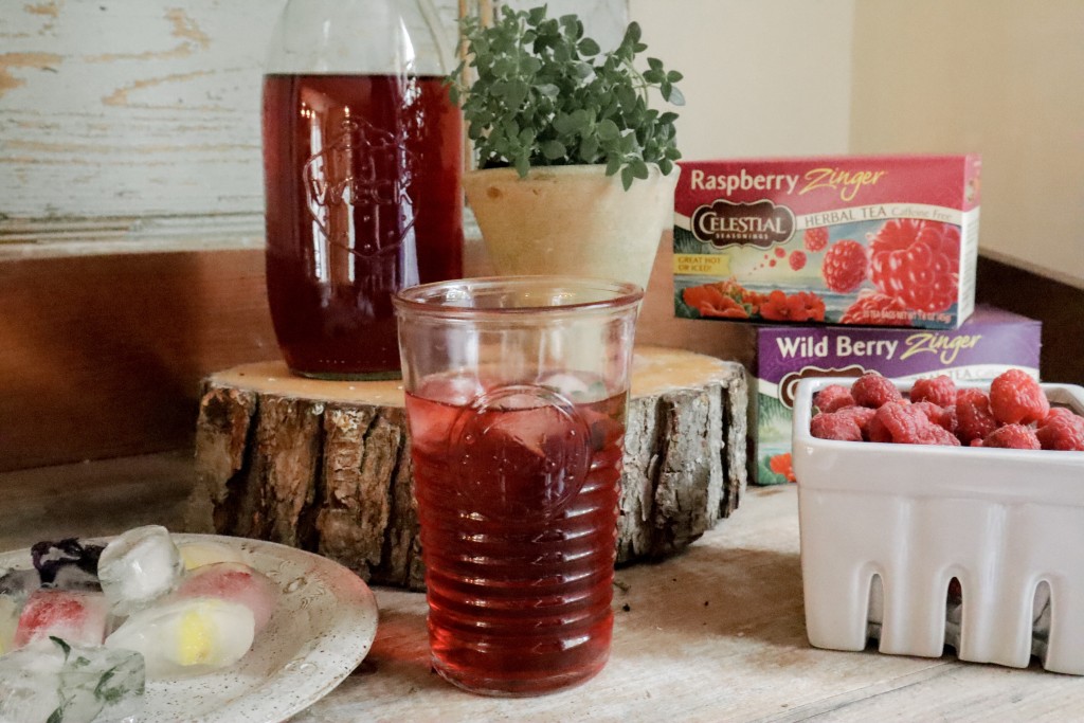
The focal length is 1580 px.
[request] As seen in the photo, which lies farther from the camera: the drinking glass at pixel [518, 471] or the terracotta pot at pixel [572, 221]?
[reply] terracotta pot
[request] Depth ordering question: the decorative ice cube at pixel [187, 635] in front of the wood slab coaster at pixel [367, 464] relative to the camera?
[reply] yes
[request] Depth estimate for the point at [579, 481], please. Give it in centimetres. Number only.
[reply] 55.5
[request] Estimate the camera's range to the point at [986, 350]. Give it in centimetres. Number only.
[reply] 76.4
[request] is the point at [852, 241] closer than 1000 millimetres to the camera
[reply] yes
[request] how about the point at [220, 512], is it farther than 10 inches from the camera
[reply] yes
